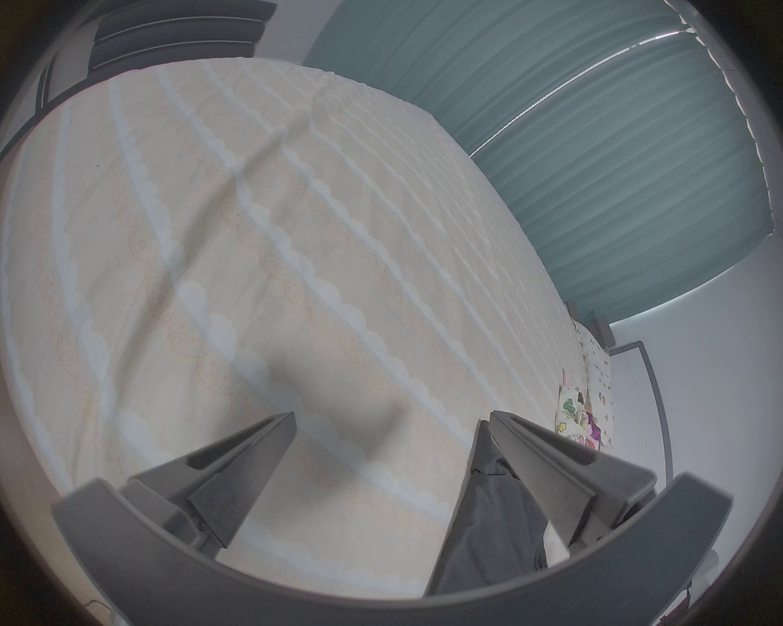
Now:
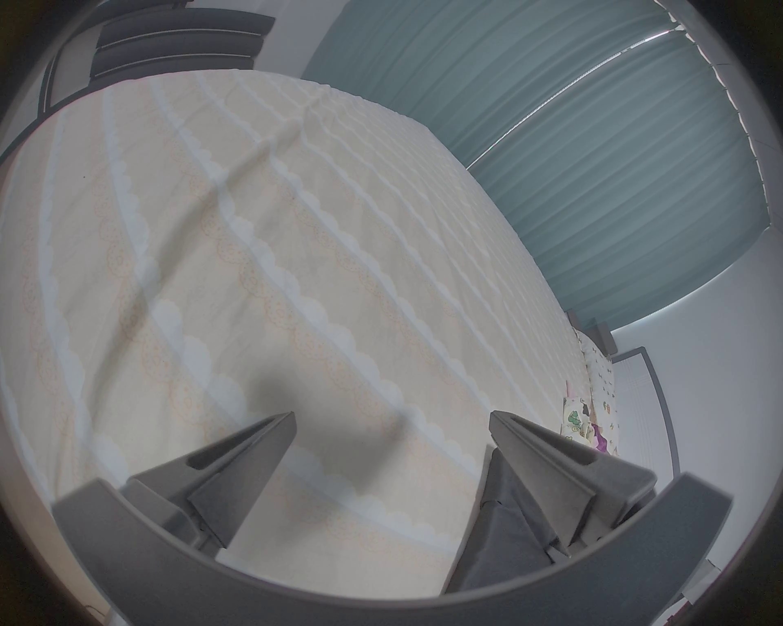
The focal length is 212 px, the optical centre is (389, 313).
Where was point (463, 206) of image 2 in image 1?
[466, 194]
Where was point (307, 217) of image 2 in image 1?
[319, 204]
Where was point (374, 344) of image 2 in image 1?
[382, 324]
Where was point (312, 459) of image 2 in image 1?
[328, 426]
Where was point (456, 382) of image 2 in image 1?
[456, 362]
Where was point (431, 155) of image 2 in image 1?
[435, 143]
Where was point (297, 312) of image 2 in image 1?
[313, 293]
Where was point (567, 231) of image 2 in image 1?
[569, 222]
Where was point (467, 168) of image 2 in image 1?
[471, 155]
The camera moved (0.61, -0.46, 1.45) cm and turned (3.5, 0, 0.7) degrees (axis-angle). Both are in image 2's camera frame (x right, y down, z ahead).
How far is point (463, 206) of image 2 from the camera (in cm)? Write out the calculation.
In image 1: (466, 194)
Lens distortion: too large to triangulate
Estimated depth ≈ 49.2 cm
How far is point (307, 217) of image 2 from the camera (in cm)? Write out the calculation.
In image 1: (319, 204)
Lens distortion: too large to triangulate
Estimated depth ≈ 17.1 cm
